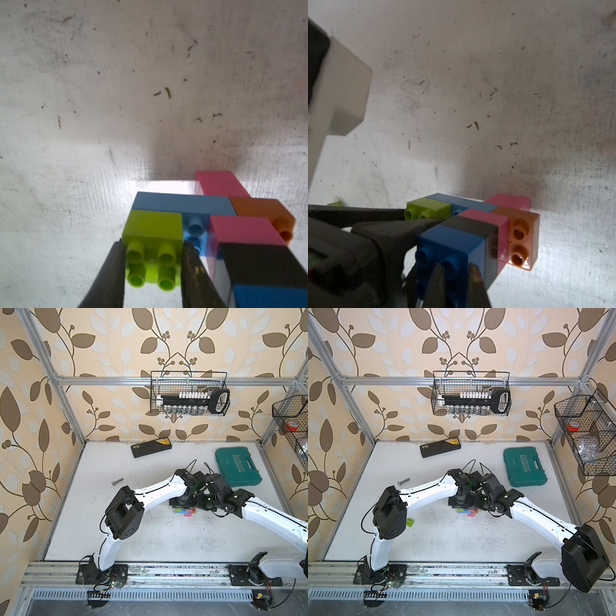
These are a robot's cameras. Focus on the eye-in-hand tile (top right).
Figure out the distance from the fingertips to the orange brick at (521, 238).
6.3 cm

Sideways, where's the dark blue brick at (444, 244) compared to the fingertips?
0.6 cm left

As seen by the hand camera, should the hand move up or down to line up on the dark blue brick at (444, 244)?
up

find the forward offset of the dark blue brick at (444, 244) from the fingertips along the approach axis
0.8 cm

